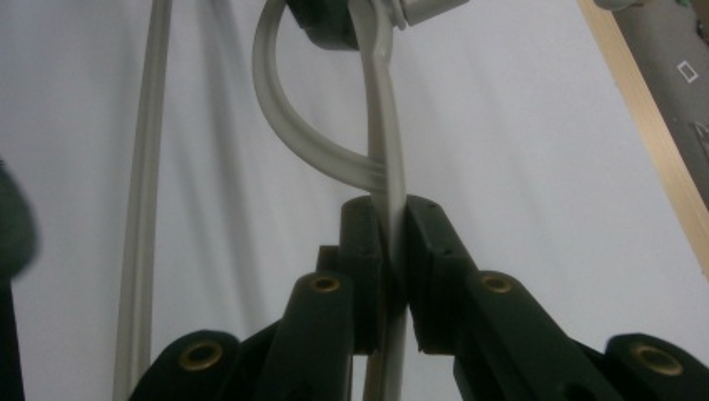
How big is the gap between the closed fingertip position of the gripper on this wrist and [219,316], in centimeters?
12.6

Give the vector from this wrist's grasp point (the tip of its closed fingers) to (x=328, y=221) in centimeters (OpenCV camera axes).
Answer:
(-2.4, 0.6, 11.5)

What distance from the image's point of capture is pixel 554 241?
0.286 m

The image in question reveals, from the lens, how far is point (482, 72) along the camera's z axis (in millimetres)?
307

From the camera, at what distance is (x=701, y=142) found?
1.511 metres

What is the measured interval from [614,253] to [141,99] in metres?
0.371

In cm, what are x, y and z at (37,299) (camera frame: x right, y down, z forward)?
(-14.7, 4.6, 16.8)

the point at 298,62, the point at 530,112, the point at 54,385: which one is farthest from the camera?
the point at 530,112

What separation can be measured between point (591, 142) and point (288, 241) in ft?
0.959

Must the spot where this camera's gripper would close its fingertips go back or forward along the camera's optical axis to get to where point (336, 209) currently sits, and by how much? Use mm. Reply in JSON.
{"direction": "forward", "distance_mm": 119}

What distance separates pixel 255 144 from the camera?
22.4 cm

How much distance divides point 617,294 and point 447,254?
11.99 inches

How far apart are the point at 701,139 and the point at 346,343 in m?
2.098

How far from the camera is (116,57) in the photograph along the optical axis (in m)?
0.208

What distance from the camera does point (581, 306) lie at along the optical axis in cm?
27.8

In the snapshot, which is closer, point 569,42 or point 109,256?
point 109,256

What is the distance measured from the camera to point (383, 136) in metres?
0.091

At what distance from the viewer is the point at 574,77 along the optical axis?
0.348 m

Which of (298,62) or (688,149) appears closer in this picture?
(298,62)

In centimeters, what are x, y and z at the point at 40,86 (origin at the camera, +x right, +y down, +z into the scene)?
(-16.5, -6.1, 19.1)

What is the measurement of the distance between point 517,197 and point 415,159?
92 millimetres

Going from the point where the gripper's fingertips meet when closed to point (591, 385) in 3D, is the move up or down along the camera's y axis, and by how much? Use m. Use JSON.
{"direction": "down", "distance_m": 0.017}

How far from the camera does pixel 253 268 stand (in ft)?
0.673

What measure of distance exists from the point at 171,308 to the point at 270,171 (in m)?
0.092

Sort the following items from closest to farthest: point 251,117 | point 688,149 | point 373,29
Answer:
point 373,29, point 251,117, point 688,149

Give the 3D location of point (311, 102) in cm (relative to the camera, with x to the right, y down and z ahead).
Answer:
(-2.8, -6.6, 24.5)

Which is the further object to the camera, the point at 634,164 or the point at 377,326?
the point at 634,164
